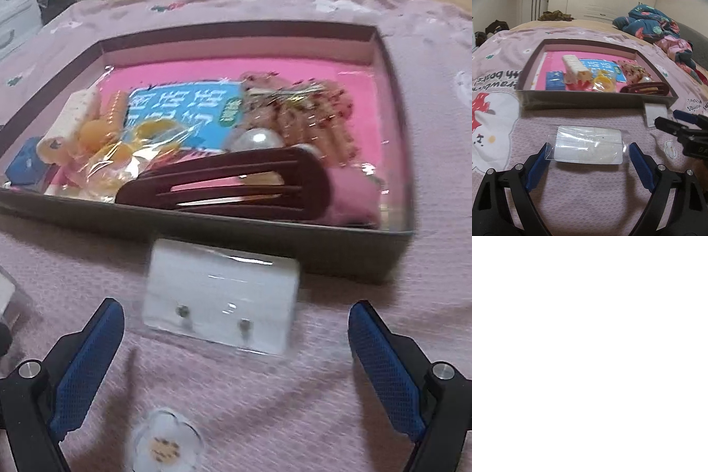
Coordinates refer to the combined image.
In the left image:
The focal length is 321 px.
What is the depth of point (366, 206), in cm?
12.3
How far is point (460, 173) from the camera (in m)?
0.155
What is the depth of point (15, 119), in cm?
23.1
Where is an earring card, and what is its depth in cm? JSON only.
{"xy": [220, 294], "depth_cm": 12.8}
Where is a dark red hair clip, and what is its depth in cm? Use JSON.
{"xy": [228, 185], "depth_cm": 14.7}
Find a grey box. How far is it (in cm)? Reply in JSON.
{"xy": [187, 220], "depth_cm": 12.9}
